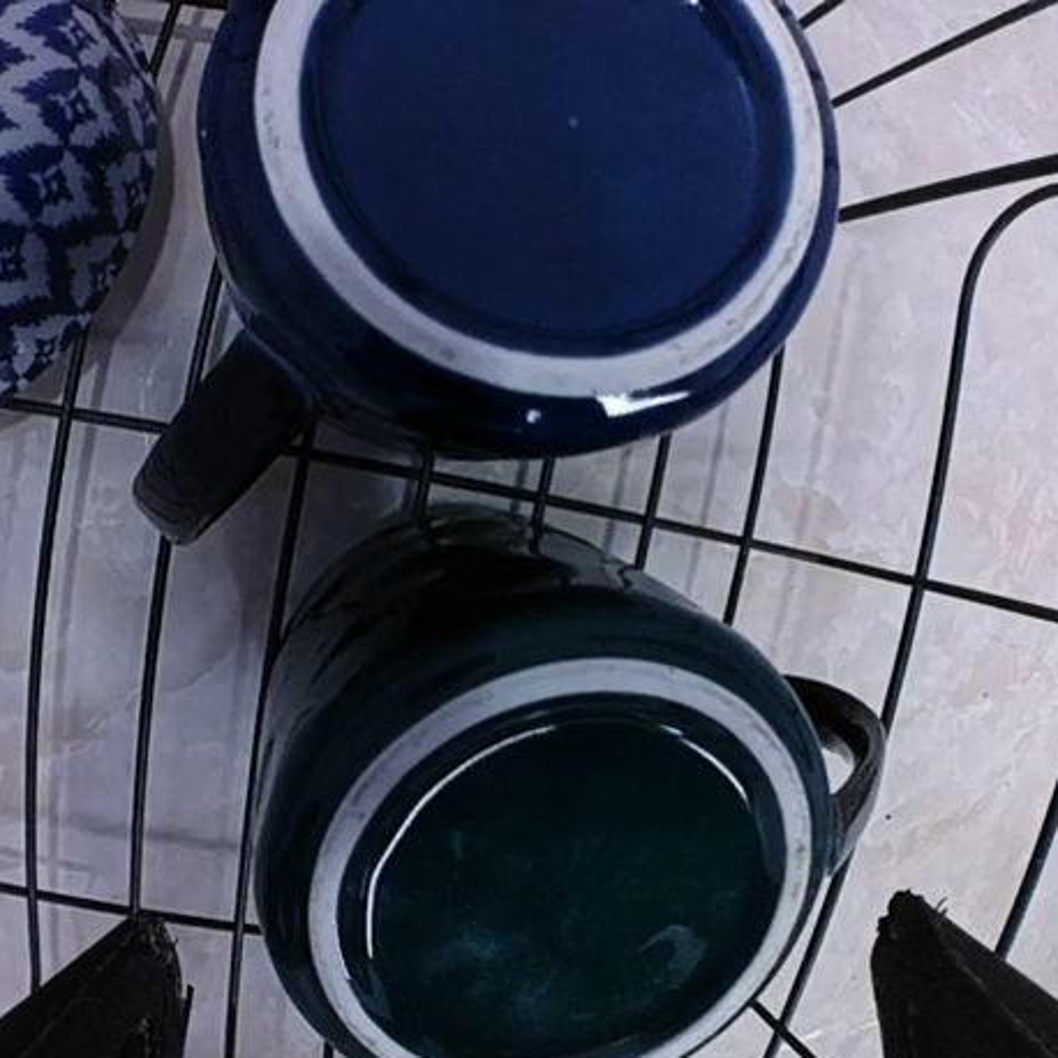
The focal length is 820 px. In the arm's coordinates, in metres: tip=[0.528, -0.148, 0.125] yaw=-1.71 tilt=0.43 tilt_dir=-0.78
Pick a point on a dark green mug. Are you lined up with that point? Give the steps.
Dark green mug: pixel (550, 821)
Spot straight below the gripper: (518, 947)
Error right in the picture: about 0.004 m
Error up in the picture: about 0.019 m
Picture right, in the arm's axes = (cos(yaw), sin(yaw)) = (cos(-1.71), sin(-1.71)) = (-0.139, -0.990)
Picture up, in the arm's axes = (-sin(yaw), cos(yaw)) = (0.990, -0.139)
Move = error right * picture right + error up * picture up = 0.004 * (-0.139, -0.990) + 0.019 * (0.990, -0.139) = (0.018, -0.007) m
Goal = tip + move = (0.528, -0.148) + (0.018, -0.007) = (0.546, -0.155) m
Length of the move = sqrt(0.018^2 + (-0.007)^2) = 0.019 m
Lined up (within 0.02 m)? 0.019 < 0.02, so yes
